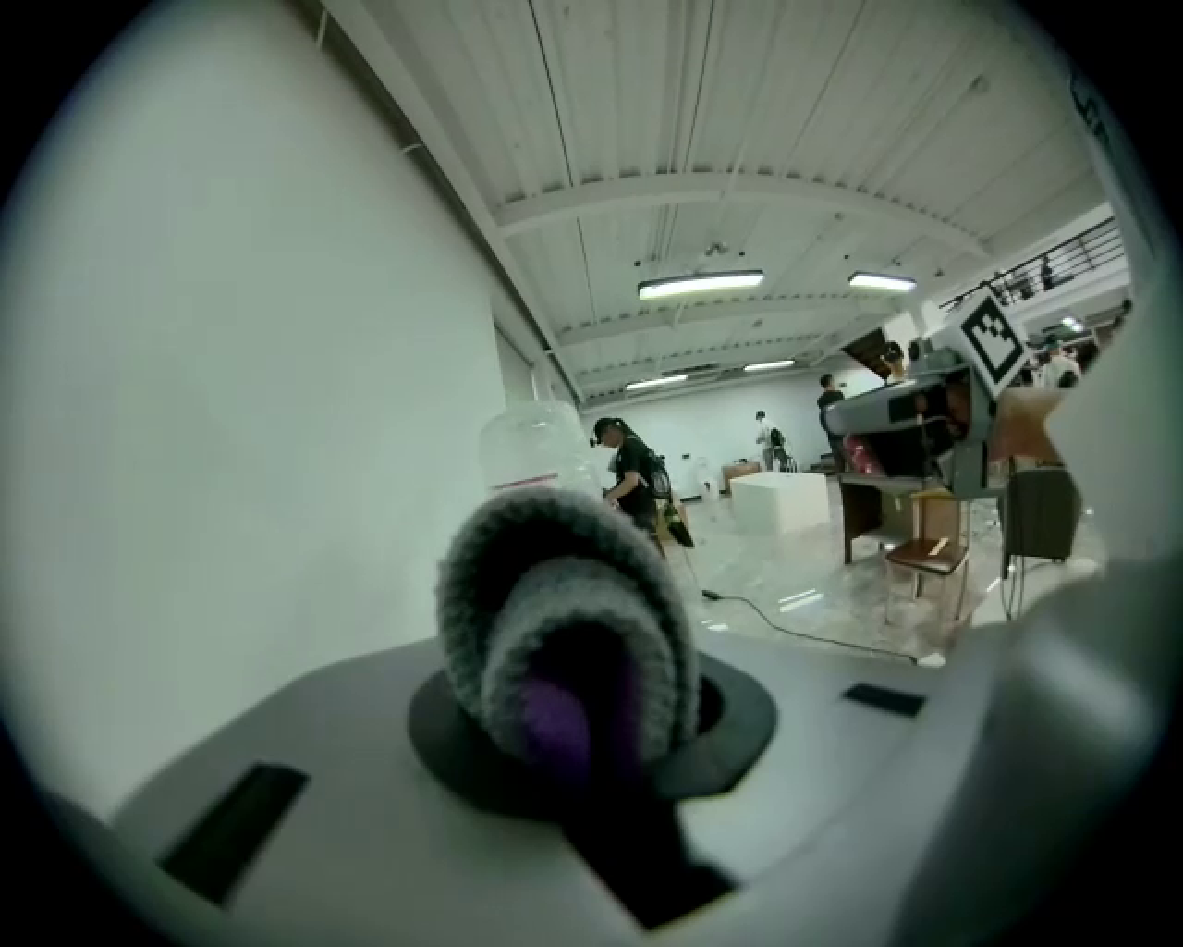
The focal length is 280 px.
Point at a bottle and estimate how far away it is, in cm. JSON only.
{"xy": [538, 439], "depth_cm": 57.8}
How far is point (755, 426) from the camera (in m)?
4.419
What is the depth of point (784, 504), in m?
2.757
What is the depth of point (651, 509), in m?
2.000
